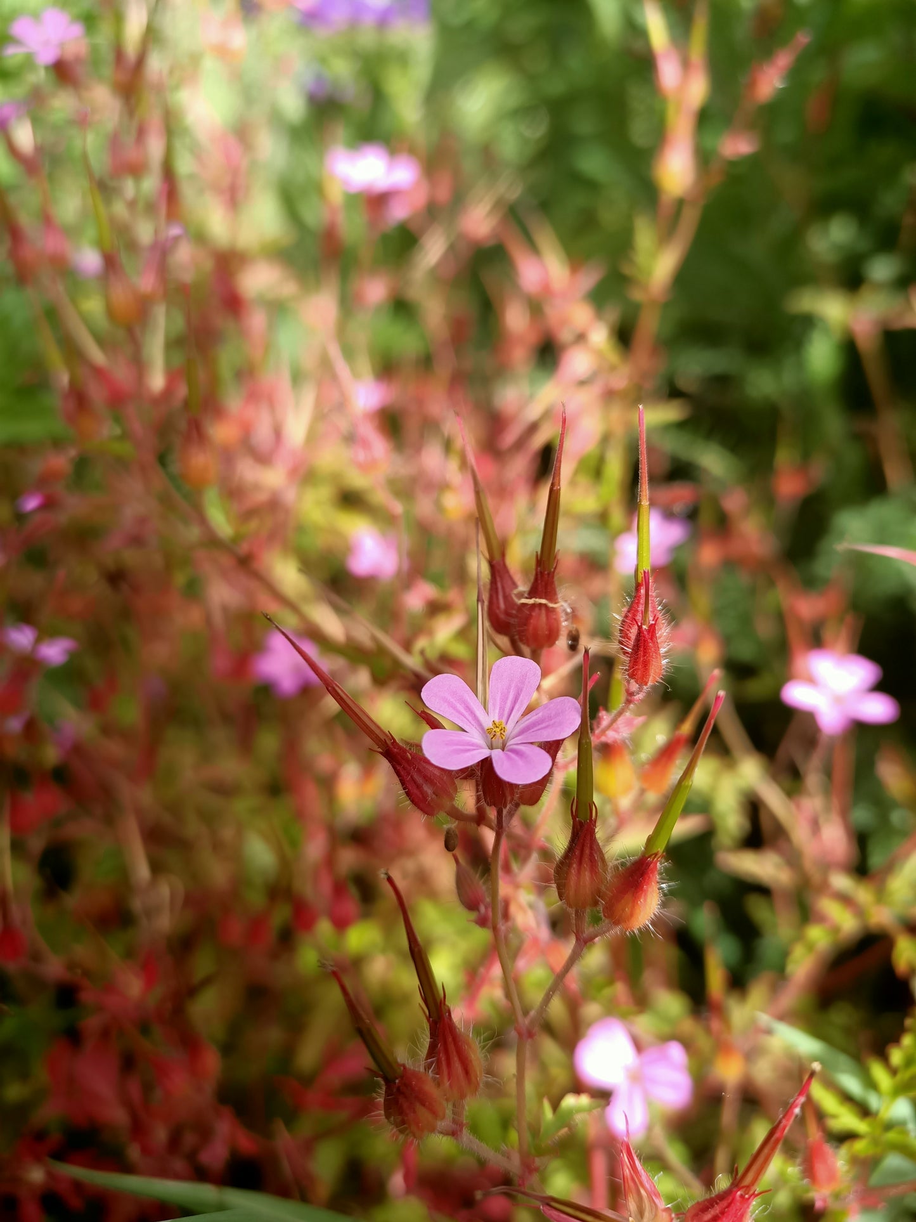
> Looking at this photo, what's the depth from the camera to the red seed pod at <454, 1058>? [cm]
Roughly 10.9 centimeters from the viewpoint.
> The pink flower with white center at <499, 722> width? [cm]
My estimate is 1.4 centimeters.
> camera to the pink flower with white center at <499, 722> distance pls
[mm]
Depth: 117 millimeters.
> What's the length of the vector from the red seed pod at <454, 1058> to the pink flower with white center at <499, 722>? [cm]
About 2.9 centimeters apart.
